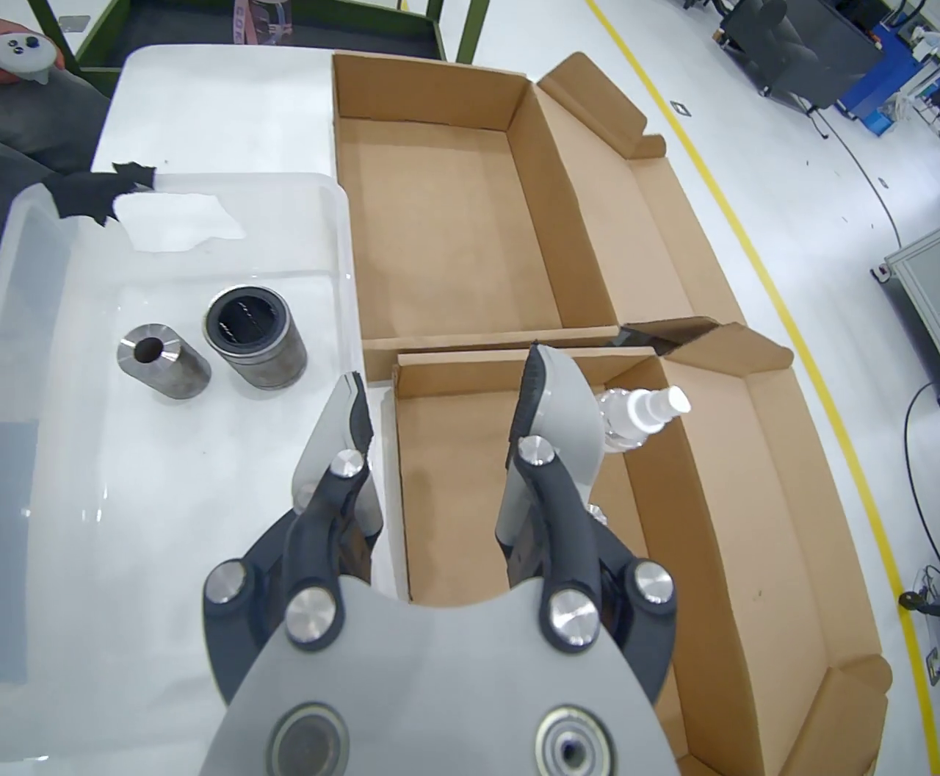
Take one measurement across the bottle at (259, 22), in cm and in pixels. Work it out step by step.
Real size ~ 10.7 cm
Edges: (233, 22), (291, 22)
Apparent size = 291 - 233 = 58 px
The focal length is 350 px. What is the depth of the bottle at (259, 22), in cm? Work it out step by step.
Depth = focal length * real size / apparent size = 350 * 10.7 / 58 = 64.6 cm
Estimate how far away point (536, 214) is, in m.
0.382
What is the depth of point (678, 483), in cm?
26.6
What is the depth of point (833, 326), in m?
1.520
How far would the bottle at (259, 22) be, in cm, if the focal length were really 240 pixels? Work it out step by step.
Depth = focal length * real size / apparent size = 240 * 10.7 / 58 = 44.3 cm
